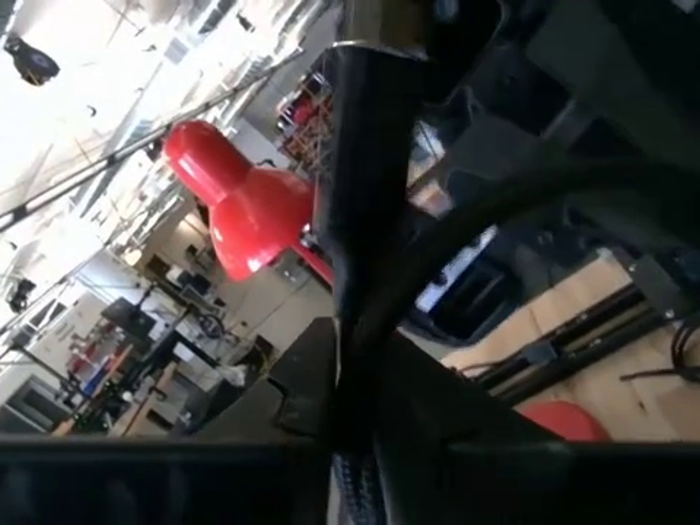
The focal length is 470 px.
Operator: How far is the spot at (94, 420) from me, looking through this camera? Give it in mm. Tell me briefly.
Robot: Close to 3554 mm.
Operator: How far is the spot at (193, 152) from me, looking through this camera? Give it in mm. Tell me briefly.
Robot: Close to 387 mm.
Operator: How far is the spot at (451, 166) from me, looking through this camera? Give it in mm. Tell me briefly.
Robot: Close to 163 mm.
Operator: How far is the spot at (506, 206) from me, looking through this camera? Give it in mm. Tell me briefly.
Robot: Close to 86 mm.
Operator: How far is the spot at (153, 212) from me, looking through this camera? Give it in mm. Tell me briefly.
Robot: Close to 5120 mm.
